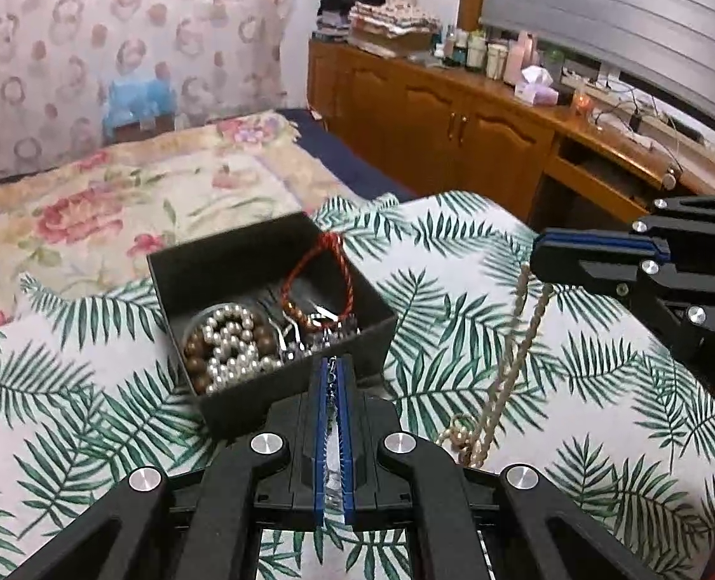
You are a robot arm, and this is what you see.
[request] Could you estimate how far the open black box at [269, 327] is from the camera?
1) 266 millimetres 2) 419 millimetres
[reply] 1) 266 millimetres
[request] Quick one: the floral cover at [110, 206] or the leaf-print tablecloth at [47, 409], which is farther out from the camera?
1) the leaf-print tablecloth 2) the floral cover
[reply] 2) the floral cover
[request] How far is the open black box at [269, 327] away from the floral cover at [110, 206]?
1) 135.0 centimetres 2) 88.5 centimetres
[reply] 2) 88.5 centimetres
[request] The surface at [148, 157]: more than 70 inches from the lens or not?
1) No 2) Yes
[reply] 1) No
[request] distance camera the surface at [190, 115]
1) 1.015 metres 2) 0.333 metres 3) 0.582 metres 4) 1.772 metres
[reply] 4) 1.772 metres
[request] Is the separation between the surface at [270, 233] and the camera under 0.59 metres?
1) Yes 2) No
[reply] 1) Yes
